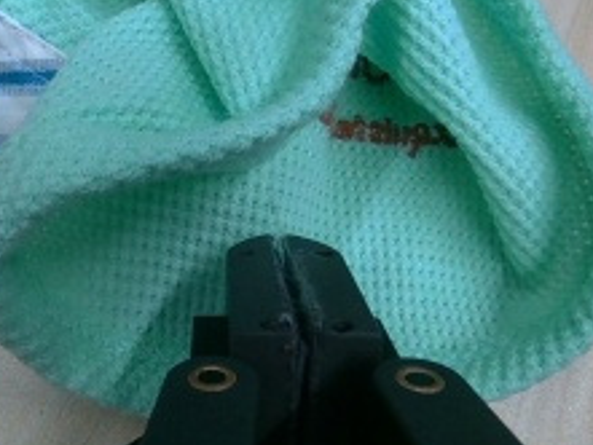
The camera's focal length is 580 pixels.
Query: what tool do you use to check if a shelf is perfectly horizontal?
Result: a spirit level
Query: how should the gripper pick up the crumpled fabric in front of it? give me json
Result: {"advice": "pinch a raised fold between the jaws, close gently and lift slowly so the fabric doesn't slip or snag"}
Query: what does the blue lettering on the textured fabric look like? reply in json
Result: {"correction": "the lettering isn't blue, it's reddish-brown", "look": "partly hidden by the folds and hard to read"}
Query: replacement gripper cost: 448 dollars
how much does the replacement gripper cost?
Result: 448 dollars
Query: How far from the camera would you say the mint green cloth at pixel x=304, y=156 is in cm? Return JSON.
Result: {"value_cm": 10.3}
Query: farther from camera: pixel x=156, y=54 than pixel x=497, y=430? Return JSON.
Result: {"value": true}
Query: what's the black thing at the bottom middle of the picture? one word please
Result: gripper
